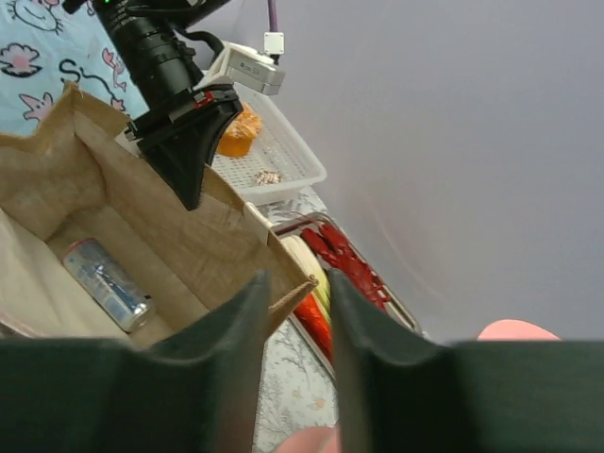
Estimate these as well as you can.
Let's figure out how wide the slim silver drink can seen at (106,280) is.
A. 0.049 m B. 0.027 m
A.
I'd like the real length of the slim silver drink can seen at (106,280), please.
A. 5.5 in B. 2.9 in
A.
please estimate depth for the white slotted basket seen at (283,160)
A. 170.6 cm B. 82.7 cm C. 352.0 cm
B.
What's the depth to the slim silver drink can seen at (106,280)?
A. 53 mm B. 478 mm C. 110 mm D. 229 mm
B.
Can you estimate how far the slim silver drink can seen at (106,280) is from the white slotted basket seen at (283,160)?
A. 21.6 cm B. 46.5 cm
B.
